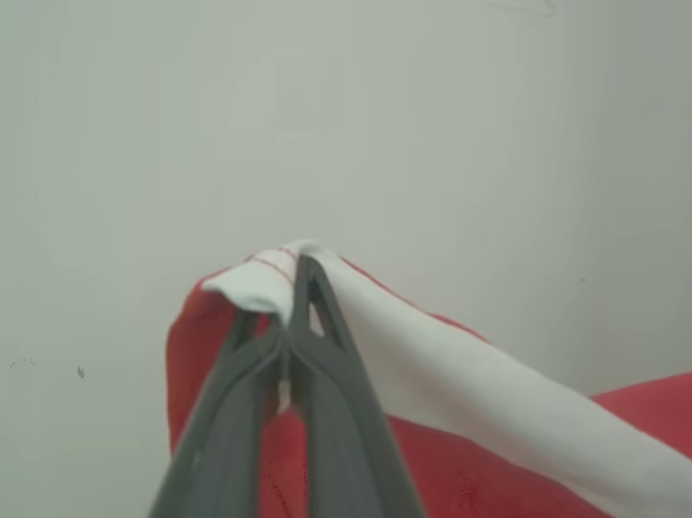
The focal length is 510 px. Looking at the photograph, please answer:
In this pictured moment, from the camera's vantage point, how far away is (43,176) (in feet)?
0.96

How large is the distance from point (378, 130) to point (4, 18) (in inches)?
12.69

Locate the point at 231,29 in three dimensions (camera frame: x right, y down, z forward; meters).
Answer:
(-0.087, -0.177, 0.374)

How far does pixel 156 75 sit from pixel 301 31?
0.14m

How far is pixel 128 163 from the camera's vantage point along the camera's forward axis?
0.33 meters

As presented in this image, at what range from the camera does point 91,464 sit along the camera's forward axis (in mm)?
346

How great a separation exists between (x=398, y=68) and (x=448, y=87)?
67 millimetres

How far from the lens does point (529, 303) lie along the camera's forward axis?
2.176 feet

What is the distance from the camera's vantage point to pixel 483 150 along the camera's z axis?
0.57m

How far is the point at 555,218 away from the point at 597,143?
3.76 inches

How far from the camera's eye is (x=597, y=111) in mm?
600

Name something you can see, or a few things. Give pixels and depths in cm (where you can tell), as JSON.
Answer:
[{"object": "pale wall", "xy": [27, 72], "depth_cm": 27.9}, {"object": "garment", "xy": [546, 506]}]

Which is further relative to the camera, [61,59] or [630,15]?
[630,15]

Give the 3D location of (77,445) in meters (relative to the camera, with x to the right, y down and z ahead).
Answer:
(-0.194, 0.136, 0.337)

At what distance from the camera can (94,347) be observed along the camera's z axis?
33.3cm

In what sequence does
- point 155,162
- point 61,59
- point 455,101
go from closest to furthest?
point 61,59 < point 155,162 < point 455,101

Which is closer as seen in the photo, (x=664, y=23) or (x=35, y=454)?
(x=35, y=454)

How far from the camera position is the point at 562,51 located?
1.850 feet
